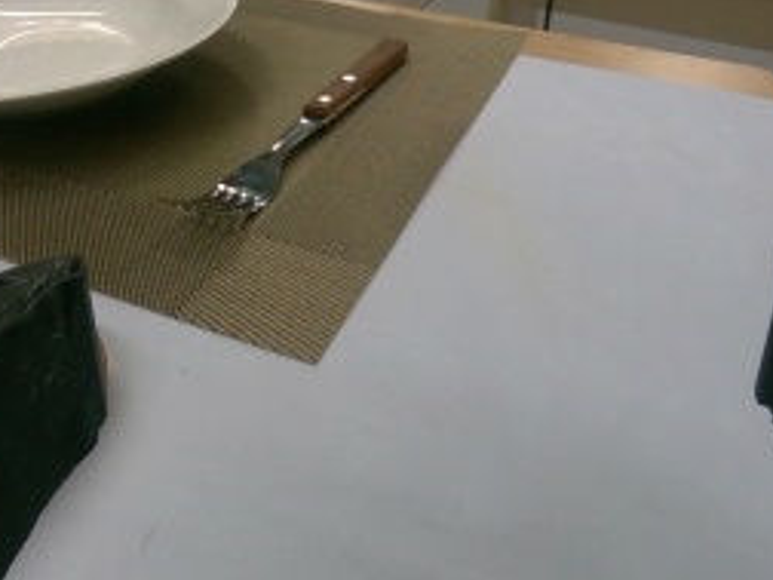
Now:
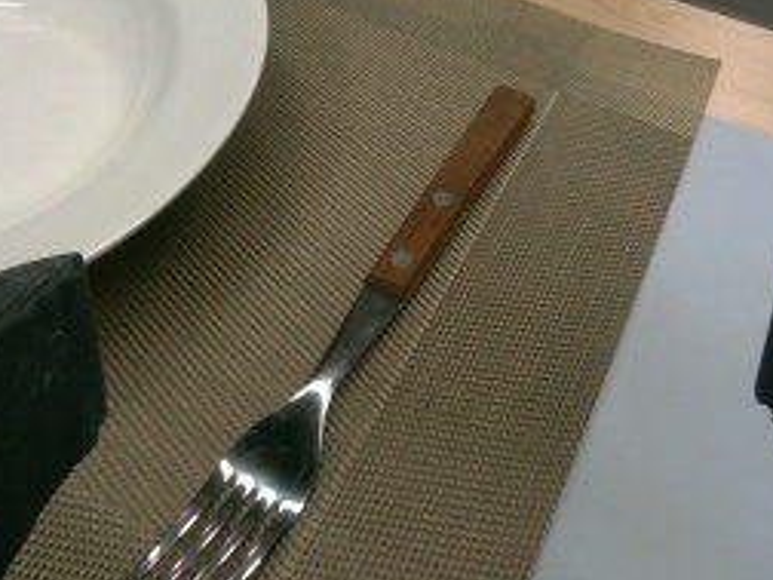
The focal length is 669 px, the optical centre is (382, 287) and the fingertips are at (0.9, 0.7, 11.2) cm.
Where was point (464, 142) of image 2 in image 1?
[364, 58]
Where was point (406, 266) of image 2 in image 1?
[328, 102]
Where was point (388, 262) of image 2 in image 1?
[317, 100]
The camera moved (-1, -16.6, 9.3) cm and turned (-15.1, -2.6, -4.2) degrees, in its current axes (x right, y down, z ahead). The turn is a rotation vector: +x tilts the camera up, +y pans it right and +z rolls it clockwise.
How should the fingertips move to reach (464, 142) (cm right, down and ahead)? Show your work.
Same point in image 1: (364, 58)
Lens distortion: small
Without the rotation = (364, 58) rotated by (15.1, 2.6, 4.2) degrees = (420, -164)
Parallax in y = -164 - 142 = -306 px
Pixels from centre = -164 - 287 = -451 px
Depth = (focal length * move down - pixels from centre * move ahead) / parallax = (669 * (-16.6) - (-451) * 9.3) / (-306) = (-11105.4 - (-4194.3)) / (-306) = -6911.1 / (-306) = 22.6 cm
Right of the camera = (x - centre x) * depth / focal length = (464 - 382) * 22.6 / 669 = 2.8 cm
Down from the camera = (y - centre y) * depth / focal length = (142 - 287) * 22.6 / 669 = -4.9 cm
Offset = (right, down, depth) - fingertips = (2.8, -4.9, 22.6) - (0.9, 0.7, 11.2) = (1.9, -5.6, 11.4) cm
If I closed now, would that point be between the fingertips? no
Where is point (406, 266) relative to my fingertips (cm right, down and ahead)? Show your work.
Same point in image 1: (328, 102)
Lens distortion: small
Without the rotation = (328, 102) rotated by (15.1, 2.6, 4.2) degrees = (376, -110)
Parallax in y = -110 - 266 = -376 px
Pixels from centre = -110 - 287 = -397 px
Depth = (focal length * move down - pixels from centre * move ahead) / parallax = (669 * (-16.6) - (-397) * 9.3) / (-376) = (-11105.4 - (-3692.1)) / (-376) = -7413.3 / (-376) = 19.7 cm
Right of the camera = (x - centre x) * depth / focal length = (406 - 382) * 19.7 / 669 = 0.7 cm
Down from the camera = (y - centre y) * depth / focal length = (266 - 287) * 19.7 / 669 = -0.6 cm
Offset = (right, down, depth) - fingertips = (0.7, -0.6, 19.7) - (0.9, 0.7, 11.2) = (-0.2, -1.3, 8.5) cm
If I closed now, would that point be between the fingertips? no
